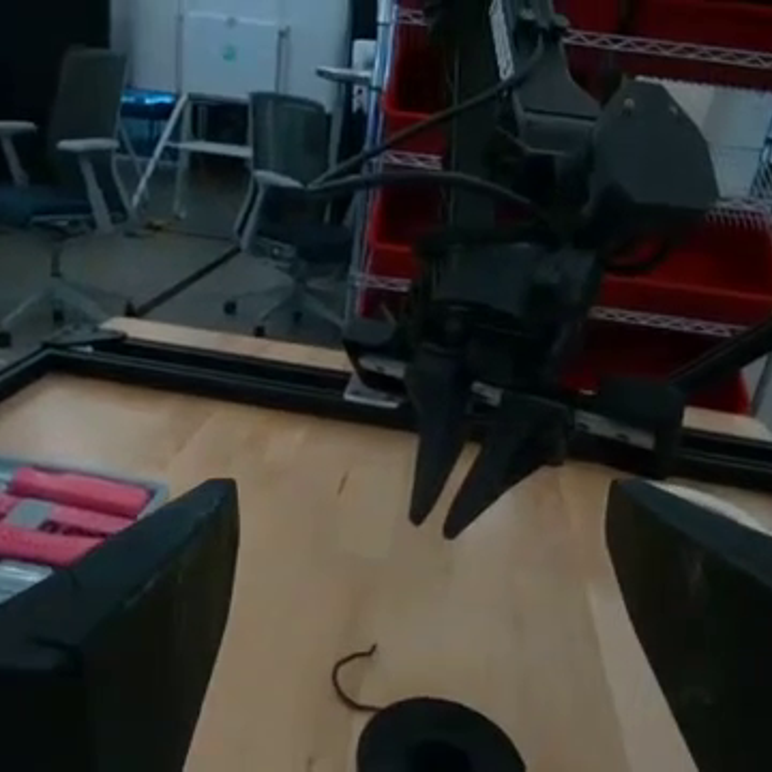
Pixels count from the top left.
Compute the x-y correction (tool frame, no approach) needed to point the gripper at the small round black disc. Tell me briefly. Just 1.7 centimeters to the right and 18.3 centimeters down.
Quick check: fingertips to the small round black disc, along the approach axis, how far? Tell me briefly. The small round black disc: 13.0 centimeters.
